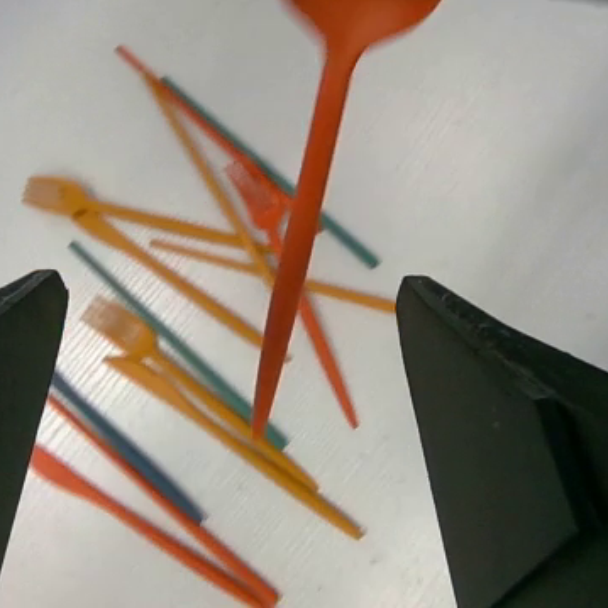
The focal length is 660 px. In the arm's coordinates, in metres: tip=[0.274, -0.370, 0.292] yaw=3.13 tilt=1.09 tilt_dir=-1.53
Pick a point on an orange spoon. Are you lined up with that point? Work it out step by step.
Orange spoon: at (356, 11)
Where the gripper would land, going straight down: (291, 328)
Error right in the image ~ 0.030 m
Error up in the image ~ 0.059 m
Image right, in the arm's axes = (cos(yaw), sin(yaw)) = (cos(3.13), sin(3.13)) = (-1.000, 0.012)
Image up, in the arm's axes = (-sin(yaw), cos(yaw)) = (-0.012, -1.000)
Move = error right * image right + error up * image up = 0.030 * (-1.000, 0.012) + 0.059 * (-0.012, -1.000) = (-0.031, -0.059) m
Goal = tip + move = (0.274, -0.370) + (-0.031, -0.059) = (0.243, -0.429) m
Length of the move = sqrt((-0.031)**2 + (-0.059)**2) = 0.067 m
Lined up (within 0.02 m)? 0.067 >= 0.02, so no
